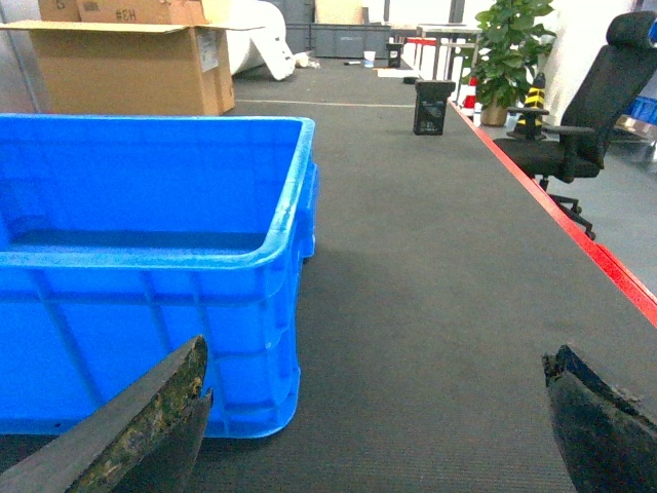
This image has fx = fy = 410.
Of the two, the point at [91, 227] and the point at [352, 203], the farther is the point at [352, 203].
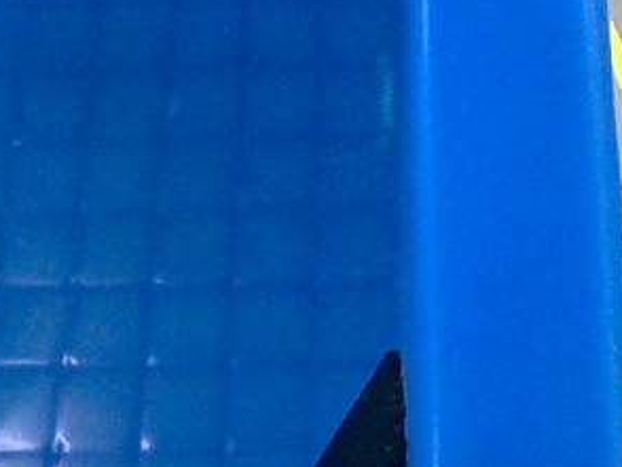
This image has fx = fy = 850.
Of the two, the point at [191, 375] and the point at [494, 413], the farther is the point at [191, 375].
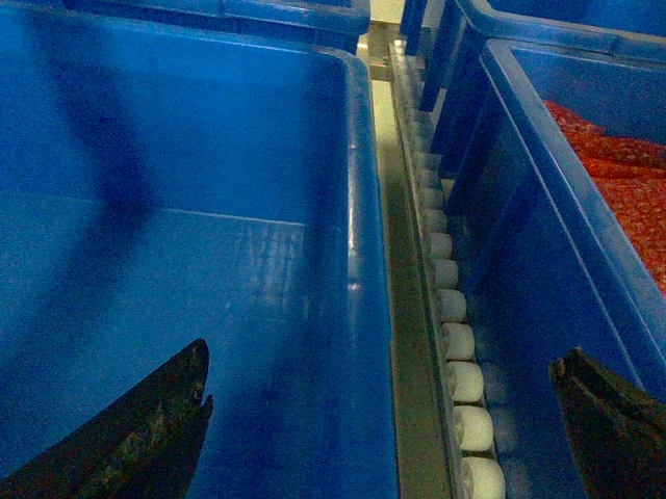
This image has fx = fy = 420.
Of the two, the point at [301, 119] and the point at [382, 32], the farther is the point at [382, 32].
